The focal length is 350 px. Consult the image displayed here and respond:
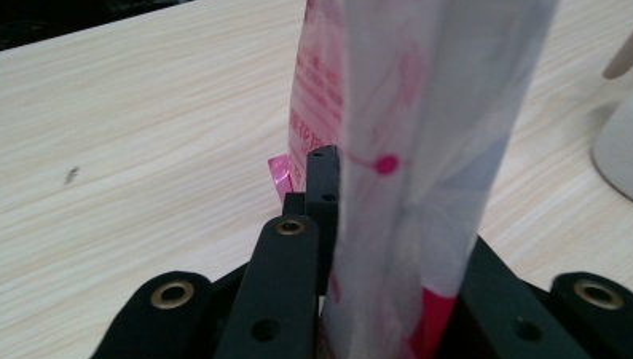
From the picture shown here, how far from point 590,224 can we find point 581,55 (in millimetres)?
184

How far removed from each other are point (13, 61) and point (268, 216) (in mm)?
320

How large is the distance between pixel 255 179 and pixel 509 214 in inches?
6.04

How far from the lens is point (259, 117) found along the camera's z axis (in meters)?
0.26

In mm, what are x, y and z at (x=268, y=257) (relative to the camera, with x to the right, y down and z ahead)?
(-9, 15, 69)

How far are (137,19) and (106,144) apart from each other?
19.6 cm

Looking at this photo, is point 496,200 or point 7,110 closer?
point 496,200

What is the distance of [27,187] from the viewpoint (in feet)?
0.76

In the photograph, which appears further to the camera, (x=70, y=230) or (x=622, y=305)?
(x=70, y=230)

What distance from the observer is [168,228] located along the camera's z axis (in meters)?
0.20

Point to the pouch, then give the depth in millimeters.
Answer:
[402,168], 57 millimeters

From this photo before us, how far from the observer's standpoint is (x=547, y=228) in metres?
0.19

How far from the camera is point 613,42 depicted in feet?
0.98

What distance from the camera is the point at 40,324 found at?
0.567 feet

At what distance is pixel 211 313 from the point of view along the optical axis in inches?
2.46

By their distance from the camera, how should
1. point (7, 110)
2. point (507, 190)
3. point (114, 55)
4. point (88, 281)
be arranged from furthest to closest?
point (114, 55) → point (7, 110) → point (507, 190) → point (88, 281)

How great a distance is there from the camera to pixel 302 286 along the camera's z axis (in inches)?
2.38

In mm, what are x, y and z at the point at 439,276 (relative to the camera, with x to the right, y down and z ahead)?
(22, 17, 60)
